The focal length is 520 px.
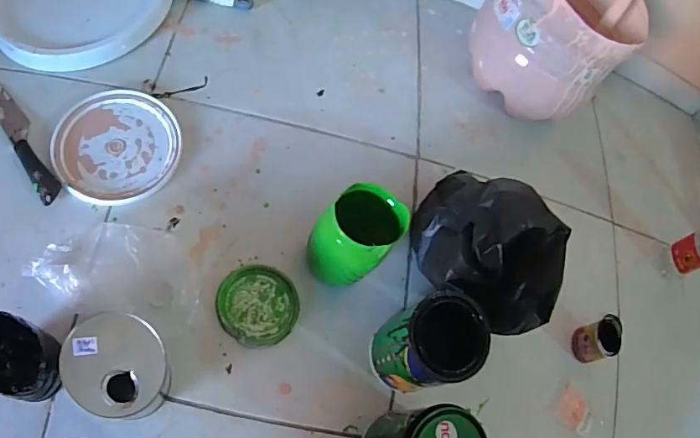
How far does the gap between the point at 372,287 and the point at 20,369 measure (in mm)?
448

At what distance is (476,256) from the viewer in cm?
57.1

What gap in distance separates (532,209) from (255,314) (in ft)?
1.168

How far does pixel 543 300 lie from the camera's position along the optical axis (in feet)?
1.900

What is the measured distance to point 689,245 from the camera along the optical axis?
77.7 centimetres

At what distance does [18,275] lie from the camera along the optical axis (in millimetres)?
529

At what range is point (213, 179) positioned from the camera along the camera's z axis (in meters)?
0.661

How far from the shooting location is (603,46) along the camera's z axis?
649mm

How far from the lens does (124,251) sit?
0.550 m

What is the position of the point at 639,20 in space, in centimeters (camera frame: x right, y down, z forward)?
(49.6, -31.9, 71.1)

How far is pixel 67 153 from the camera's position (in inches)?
23.82

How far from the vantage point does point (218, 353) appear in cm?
57.6

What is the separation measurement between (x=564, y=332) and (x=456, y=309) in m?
0.290

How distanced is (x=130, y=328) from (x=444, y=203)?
39.8cm

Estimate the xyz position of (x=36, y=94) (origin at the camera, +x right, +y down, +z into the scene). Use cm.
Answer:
(-43.6, -18.5, 62.2)

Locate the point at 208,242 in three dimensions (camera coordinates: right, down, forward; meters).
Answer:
(-0.174, 0.029, 0.621)
